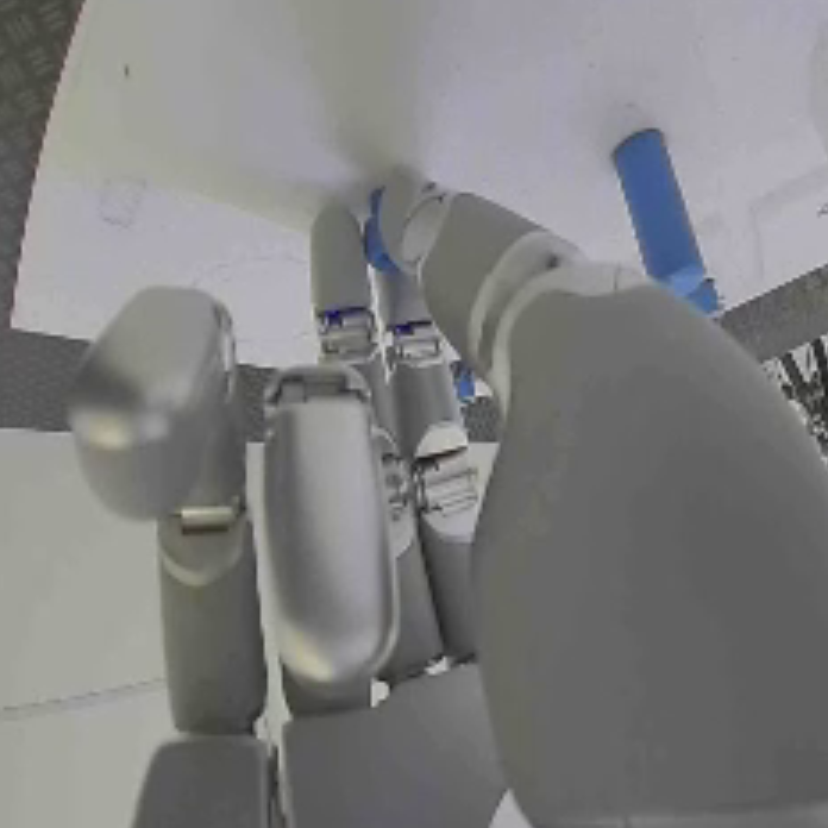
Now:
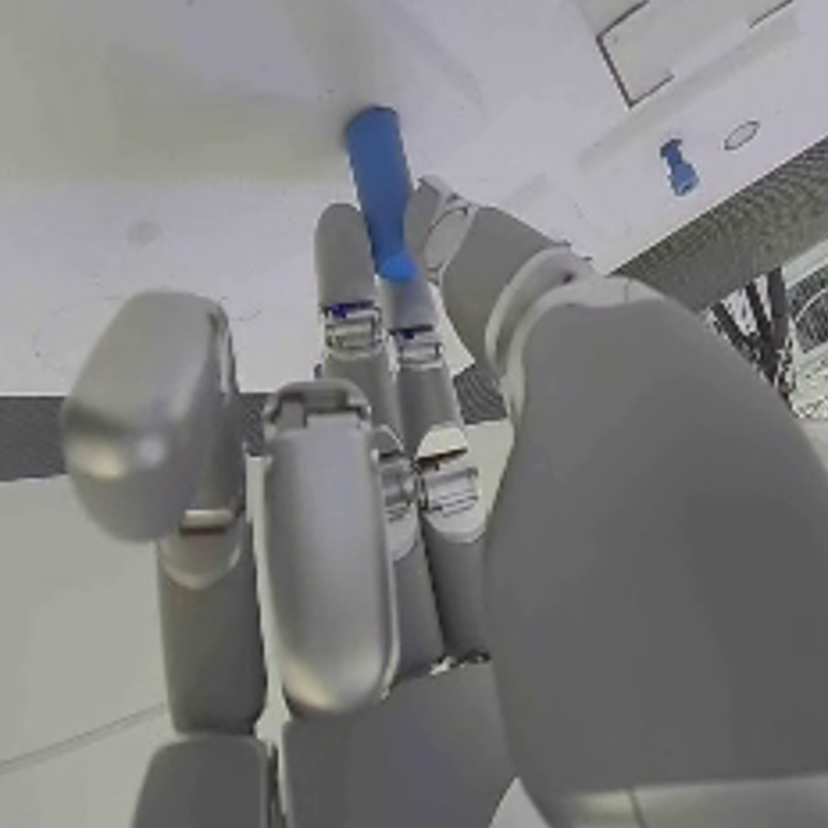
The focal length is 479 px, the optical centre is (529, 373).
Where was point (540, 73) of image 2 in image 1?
[766, 125]
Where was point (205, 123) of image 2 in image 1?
[478, 95]
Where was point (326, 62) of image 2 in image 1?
[615, 69]
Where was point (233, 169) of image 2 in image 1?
[481, 151]
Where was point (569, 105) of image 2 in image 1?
[773, 157]
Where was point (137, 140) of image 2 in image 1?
[401, 93]
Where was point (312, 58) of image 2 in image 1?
[605, 62]
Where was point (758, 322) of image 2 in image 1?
[822, 376]
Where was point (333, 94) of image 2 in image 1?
[605, 102]
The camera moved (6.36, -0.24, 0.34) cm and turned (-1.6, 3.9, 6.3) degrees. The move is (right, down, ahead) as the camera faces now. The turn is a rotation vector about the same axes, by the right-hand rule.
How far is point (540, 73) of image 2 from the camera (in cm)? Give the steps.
Match in image 1: (766, 125)
Lens distortion: too large to triangulate
Depth by eye ≈ 15.4 cm
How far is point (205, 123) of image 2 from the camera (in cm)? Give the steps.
Match in image 1: (478, 95)
Lens distortion: too large to triangulate
Depth by eye ≈ 11.0 cm
